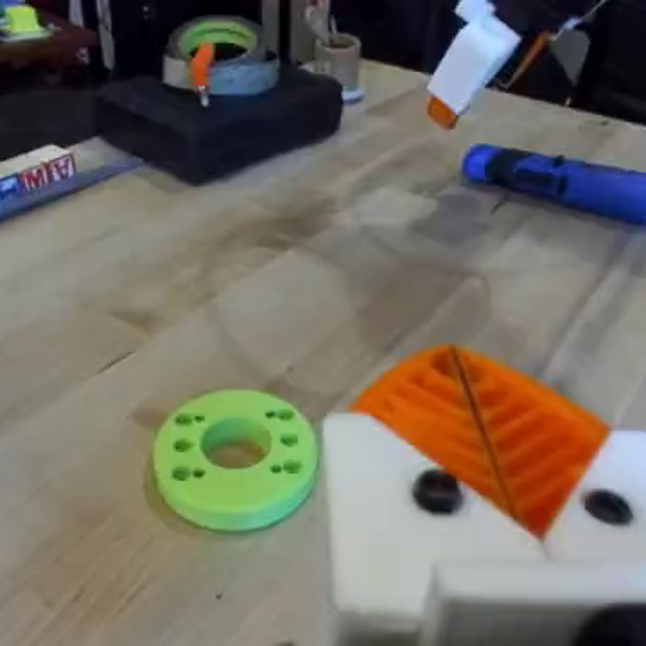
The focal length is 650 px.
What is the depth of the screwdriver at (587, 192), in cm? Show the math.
Physical size ≈ 4.3 cm
Edge pixels: (584, 210), (593, 164)
Size in the image = √((593 − 584)² + (210 − 164)²) = 47 px
Depth = focal length × physical size ÷ size in the image = 650 × 4.3 ÷ 47 = 59.5 cm
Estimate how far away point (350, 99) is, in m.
0.855
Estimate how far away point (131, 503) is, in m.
0.344
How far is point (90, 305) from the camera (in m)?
0.482
